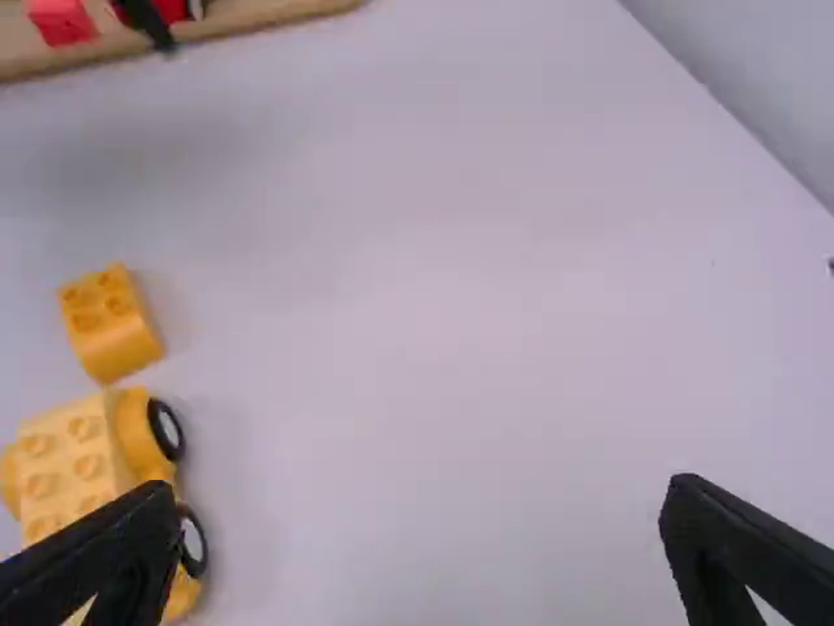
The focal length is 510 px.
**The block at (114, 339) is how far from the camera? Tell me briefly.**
Maybe 235 mm.

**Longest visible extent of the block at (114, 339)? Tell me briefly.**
It's about 54 mm long.

